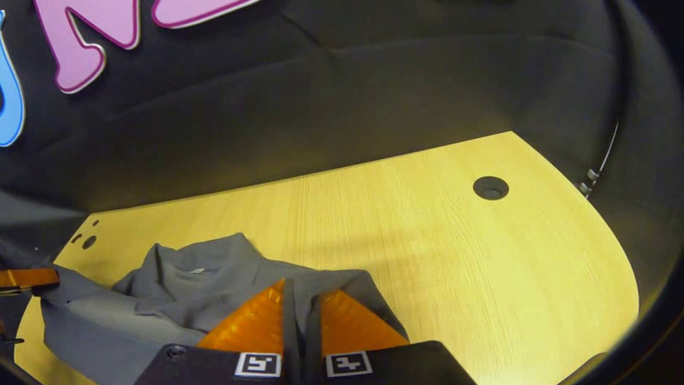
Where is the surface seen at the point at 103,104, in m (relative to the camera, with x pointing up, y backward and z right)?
(0.141, -0.251, -0.345)

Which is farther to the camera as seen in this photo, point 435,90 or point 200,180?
point 200,180

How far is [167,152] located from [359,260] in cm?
35.2

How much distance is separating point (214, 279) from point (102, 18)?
0.427 metres

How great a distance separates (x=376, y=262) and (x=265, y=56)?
1.033ft

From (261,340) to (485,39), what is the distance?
0.440m

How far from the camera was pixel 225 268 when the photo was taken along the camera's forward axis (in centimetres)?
32.9

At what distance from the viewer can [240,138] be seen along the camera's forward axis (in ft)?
1.213

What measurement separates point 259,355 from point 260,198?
42.0 cm

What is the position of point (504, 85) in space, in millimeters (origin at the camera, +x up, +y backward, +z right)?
(190, -353, 284)

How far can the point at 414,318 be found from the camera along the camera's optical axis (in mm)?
248

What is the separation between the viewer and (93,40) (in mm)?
167

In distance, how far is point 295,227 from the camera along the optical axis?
1.313ft

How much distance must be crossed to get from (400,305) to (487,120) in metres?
0.381

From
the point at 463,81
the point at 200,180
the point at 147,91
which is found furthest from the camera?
the point at 200,180

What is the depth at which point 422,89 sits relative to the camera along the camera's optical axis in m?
0.345

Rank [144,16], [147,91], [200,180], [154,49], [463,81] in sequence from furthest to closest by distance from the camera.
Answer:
[200,180]
[463,81]
[147,91]
[154,49]
[144,16]

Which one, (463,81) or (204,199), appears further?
(204,199)

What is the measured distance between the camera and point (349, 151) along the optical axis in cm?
43.4

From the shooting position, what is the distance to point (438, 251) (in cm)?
31.4

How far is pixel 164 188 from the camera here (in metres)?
0.450

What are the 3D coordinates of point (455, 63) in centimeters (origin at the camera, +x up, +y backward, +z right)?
(19.9, -31.4, 17.0)

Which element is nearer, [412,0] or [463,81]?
[412,0]
